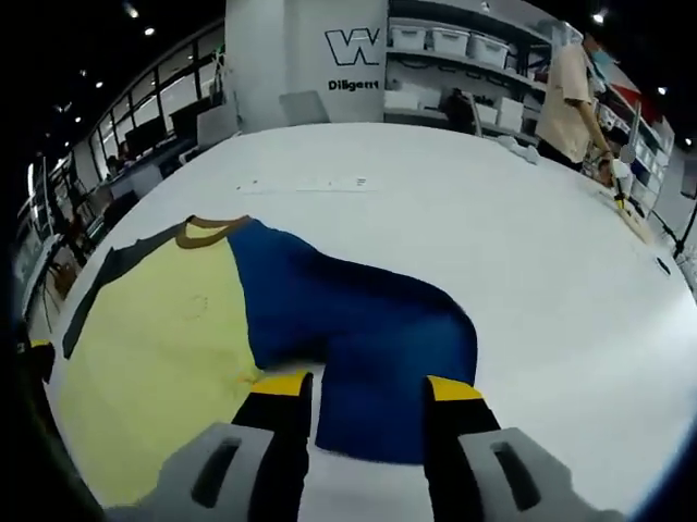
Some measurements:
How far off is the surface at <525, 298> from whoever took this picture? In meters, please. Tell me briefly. The estimated depth of the surface at <525, 298> from the camera is 0.202 m.
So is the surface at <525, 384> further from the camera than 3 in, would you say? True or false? True
